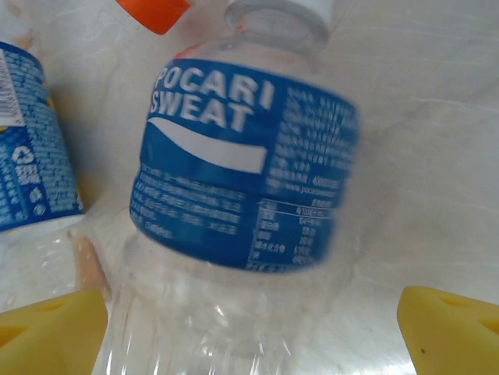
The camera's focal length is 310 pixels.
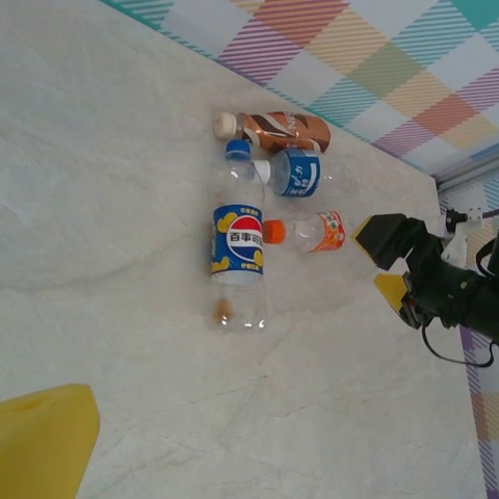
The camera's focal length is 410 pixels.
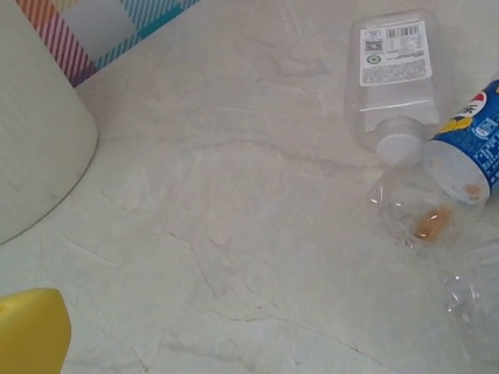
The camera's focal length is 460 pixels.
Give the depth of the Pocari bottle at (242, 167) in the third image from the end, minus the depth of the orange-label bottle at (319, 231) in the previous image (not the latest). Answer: -463 millimetres.
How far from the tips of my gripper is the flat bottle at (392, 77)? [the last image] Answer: 317 millimetres.
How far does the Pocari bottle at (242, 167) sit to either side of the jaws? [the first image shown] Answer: 2 millimetres to the left.
